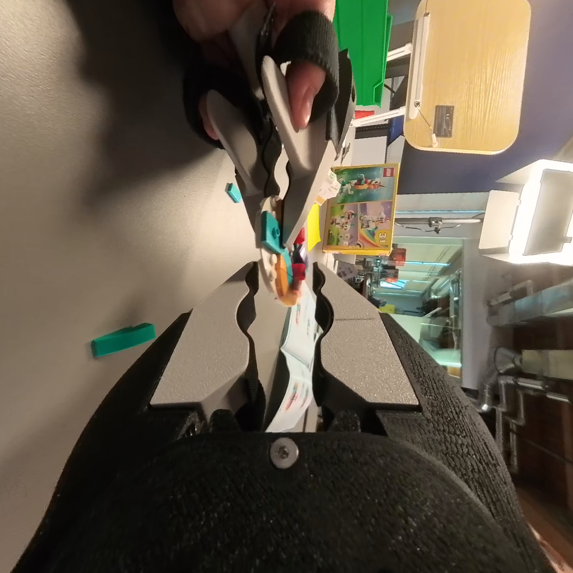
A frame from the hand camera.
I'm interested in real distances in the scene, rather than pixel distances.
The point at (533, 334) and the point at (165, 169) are five hundred twenty-seven centimetres apart.
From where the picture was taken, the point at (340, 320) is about nine centimetres away.
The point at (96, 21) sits ten centimetres from the camera.
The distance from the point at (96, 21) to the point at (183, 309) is fourteen centimetres.
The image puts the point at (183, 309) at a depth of sixteen centimetres.
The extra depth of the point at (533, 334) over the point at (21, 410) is three hundred fifty-eight centimetres.
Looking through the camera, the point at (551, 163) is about forty-nine centimetres away.
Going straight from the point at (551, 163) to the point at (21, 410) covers eighty centimetres.
